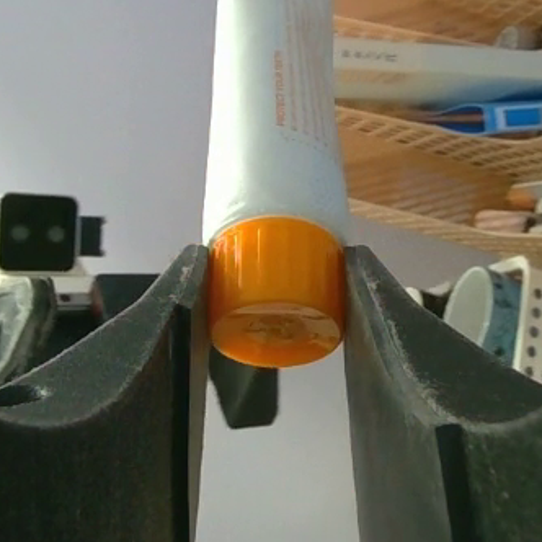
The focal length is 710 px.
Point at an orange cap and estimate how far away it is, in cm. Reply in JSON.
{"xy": [275, 299], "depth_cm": 13.3}
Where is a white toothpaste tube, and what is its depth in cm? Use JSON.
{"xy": [275, 224], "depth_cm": 14.0}
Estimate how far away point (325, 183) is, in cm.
15.3
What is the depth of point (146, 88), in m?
0.758
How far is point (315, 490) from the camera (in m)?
0.777
